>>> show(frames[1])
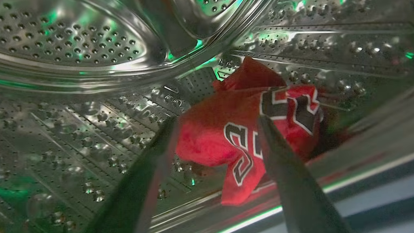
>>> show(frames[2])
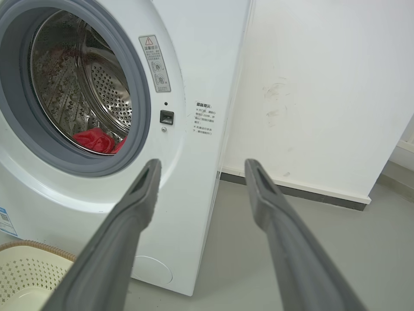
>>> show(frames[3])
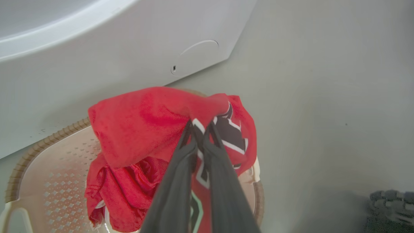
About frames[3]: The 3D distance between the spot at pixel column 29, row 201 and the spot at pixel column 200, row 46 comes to 341 mm.
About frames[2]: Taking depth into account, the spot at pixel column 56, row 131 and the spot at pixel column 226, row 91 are 462 mm apart.
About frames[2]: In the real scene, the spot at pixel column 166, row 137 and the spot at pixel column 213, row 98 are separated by 115 mm, point to point.
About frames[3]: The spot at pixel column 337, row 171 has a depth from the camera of 408 mm.
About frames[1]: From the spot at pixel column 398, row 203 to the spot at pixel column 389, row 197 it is 5 mm.
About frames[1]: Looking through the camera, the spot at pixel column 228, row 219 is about 183 mm away.
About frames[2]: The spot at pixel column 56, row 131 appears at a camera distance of 518 mm.
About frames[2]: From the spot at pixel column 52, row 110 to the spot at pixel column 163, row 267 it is 571 mm.
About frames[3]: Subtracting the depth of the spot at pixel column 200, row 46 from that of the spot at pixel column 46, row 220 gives -116 mm.
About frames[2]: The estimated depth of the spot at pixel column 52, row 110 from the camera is 638 mm.
